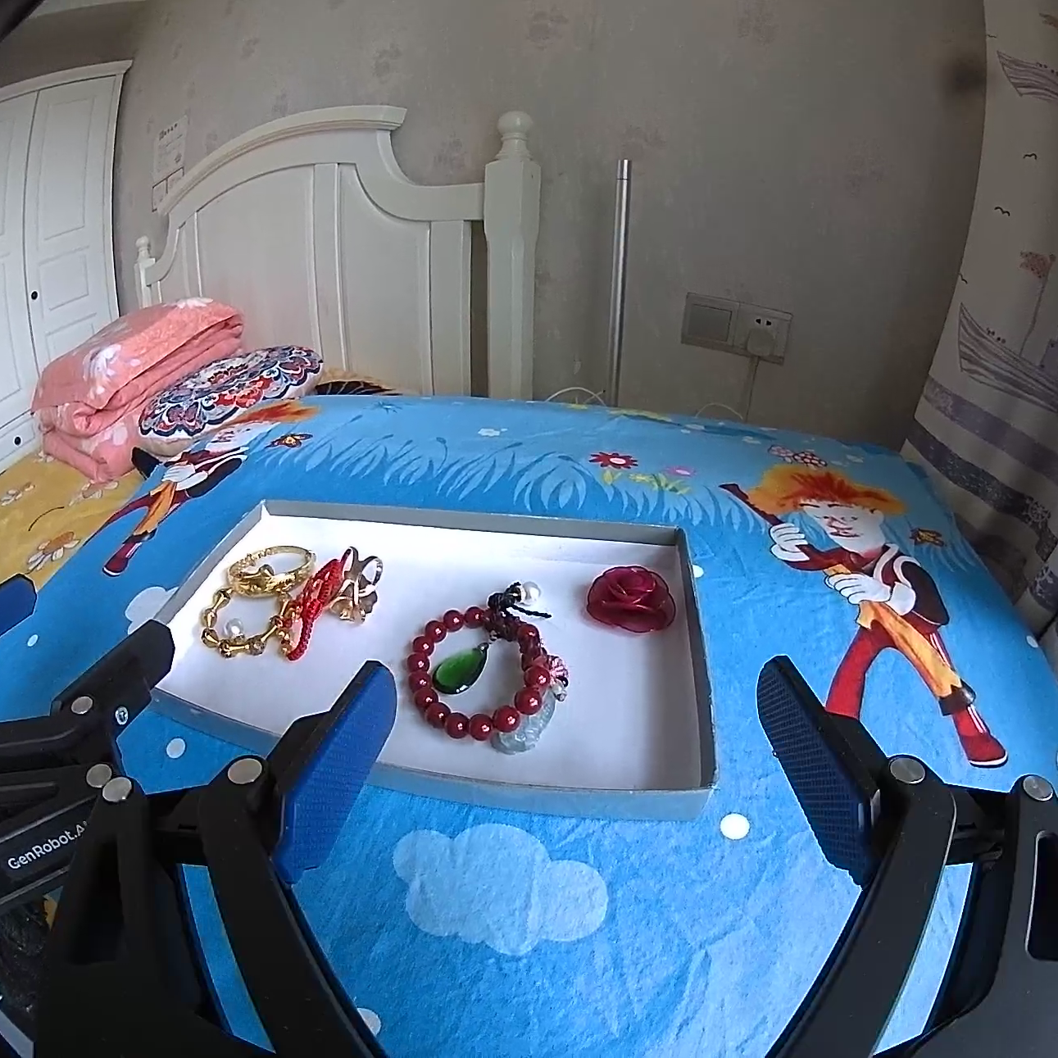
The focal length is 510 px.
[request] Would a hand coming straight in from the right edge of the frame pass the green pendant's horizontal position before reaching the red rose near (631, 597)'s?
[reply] no
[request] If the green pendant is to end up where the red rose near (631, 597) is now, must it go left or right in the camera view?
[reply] right
